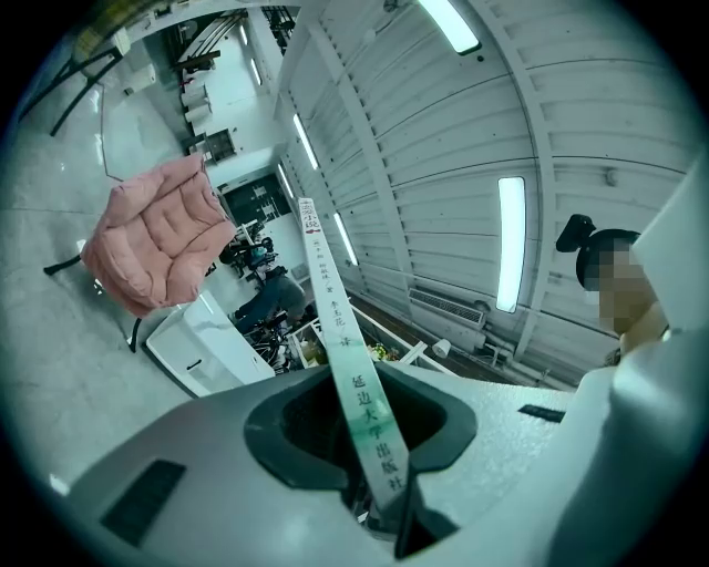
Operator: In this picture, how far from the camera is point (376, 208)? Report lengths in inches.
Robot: About 102.3 inches.
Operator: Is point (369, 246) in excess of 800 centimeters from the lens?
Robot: No.
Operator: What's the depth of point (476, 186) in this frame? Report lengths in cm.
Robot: About 125.6 centimeters.
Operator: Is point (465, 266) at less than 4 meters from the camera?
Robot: Yes.
